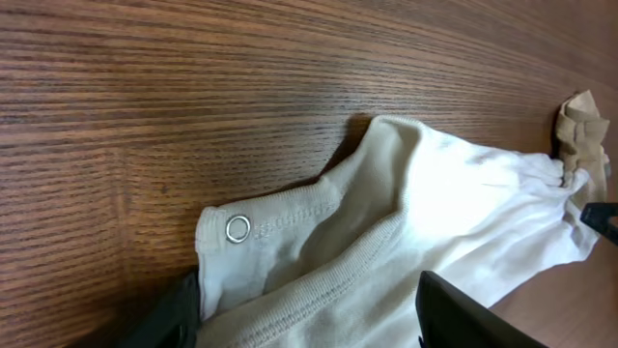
[request] how much to nudge the hand left or right for the tan fabric located at (580, 124)
Reply in plain English.
[reply] The left/right displacement of the tan fabric located at (580, 124) relative to the tool tip is 22.2 cm to the right.
[request] Where along the depth axis is the tan fabric located at (580, 124), counting from the camera? Reply in plain English.
[reply] The distance between the lens and the tan fabric located at (580, 124) is 25.4 cm.
